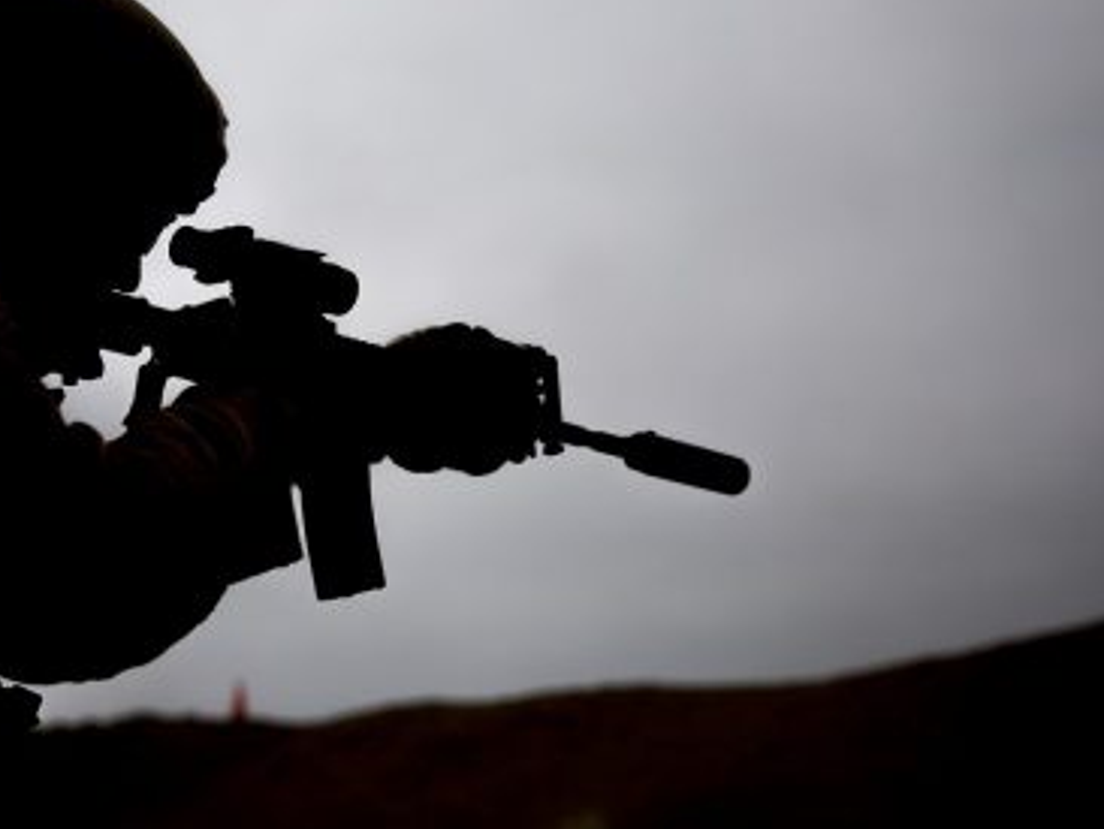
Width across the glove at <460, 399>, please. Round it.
about 0.13 m
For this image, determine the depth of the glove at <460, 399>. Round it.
about 1.12 m
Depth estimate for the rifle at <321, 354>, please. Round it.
about 1.06 m
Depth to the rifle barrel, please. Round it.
about 1.26 m
